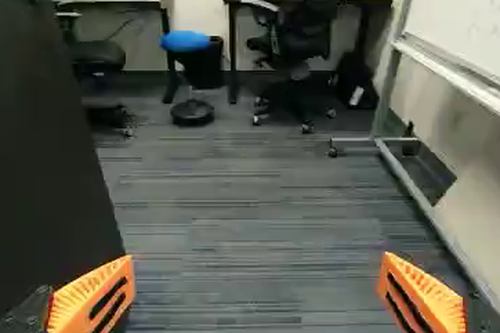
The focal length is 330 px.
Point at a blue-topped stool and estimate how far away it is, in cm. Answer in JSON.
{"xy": [203, 76], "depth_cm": 294.1}
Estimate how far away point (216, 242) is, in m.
1.425
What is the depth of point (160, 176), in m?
1.844
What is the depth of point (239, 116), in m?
2.522
